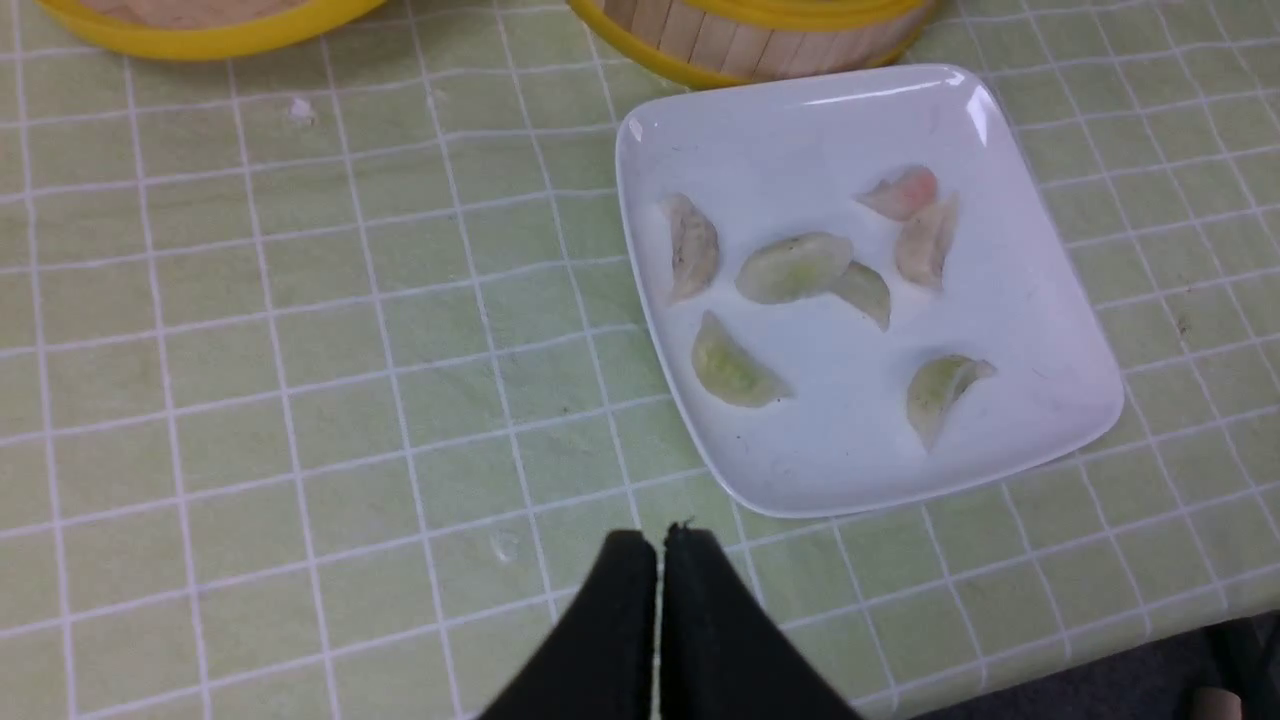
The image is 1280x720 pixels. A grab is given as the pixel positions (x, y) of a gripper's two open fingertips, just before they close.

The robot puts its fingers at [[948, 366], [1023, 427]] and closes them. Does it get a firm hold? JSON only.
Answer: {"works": false, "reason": "finger_hits_object"}

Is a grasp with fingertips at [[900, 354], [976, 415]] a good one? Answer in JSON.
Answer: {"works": true}

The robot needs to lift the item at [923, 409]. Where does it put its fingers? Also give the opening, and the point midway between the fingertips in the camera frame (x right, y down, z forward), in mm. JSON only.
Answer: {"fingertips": [[897, 363], [978, 415]], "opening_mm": 48, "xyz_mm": [150, 9, 461]}

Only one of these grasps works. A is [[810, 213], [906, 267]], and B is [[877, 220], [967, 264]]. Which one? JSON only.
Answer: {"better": "B", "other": "finger_hits_object"}

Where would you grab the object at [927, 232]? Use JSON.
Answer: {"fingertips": [[883, 222], [961, 266]]}

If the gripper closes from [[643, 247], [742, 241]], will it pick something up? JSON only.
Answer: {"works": true}

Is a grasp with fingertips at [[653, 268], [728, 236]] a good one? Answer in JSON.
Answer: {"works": true}

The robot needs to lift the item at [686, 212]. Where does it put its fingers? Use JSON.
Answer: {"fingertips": [[653, 243], [734, 242]]}

